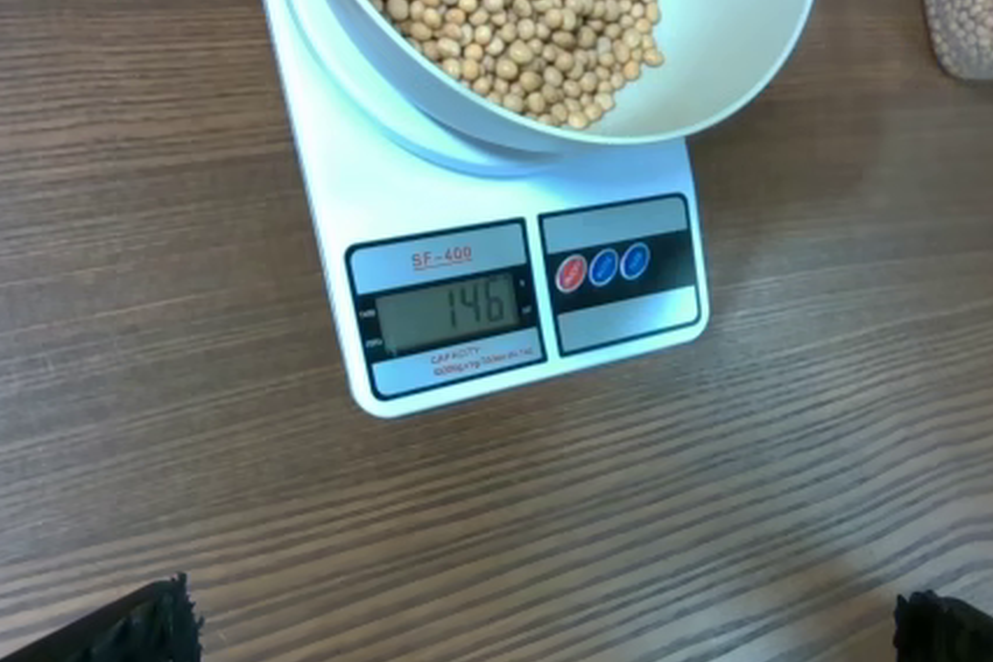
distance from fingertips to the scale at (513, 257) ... 20.1 cm.
